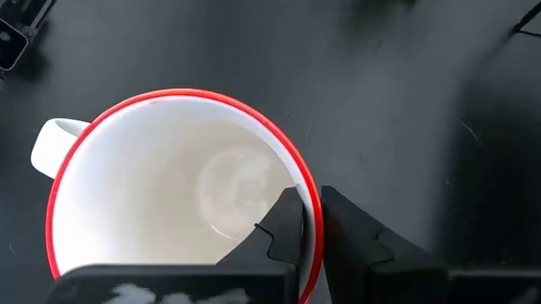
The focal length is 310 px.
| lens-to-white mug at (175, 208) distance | 14.2 cm |
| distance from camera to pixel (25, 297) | 26.7 cm |
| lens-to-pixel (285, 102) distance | 30.1 cm |
